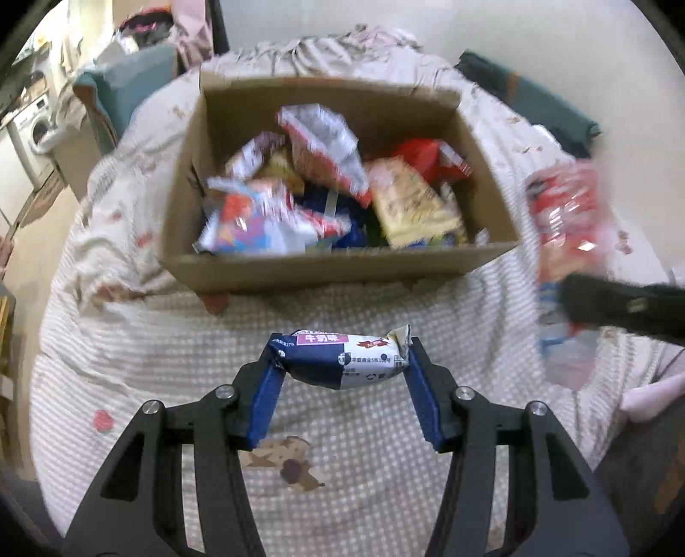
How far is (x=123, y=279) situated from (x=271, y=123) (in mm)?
247

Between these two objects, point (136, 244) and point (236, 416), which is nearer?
point (236, 416)

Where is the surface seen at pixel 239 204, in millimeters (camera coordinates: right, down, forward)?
(-82, -55, 190)

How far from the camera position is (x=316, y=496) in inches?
5.86

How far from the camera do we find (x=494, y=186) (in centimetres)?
22.5

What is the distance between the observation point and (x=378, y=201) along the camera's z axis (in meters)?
0.236

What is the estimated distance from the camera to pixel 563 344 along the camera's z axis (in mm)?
237

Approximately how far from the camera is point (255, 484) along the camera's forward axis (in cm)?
14.7

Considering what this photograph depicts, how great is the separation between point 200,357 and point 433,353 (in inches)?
8.34

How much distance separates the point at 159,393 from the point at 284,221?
0.187 metres

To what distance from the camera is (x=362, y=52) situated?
3.047 feet

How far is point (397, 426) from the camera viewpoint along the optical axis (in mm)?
192

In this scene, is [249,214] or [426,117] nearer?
[249,214]

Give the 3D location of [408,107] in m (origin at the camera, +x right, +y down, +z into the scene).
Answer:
(0.081, -0.210, 0.277)

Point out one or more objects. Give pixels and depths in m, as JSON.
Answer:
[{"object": "blue packet", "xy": [342, 357], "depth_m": 0.098}]

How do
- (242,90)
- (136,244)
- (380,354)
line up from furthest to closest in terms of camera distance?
(136,244) → (242,90) → (380,354)

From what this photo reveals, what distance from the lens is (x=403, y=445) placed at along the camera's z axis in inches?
7.17

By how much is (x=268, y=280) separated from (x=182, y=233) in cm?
8.0
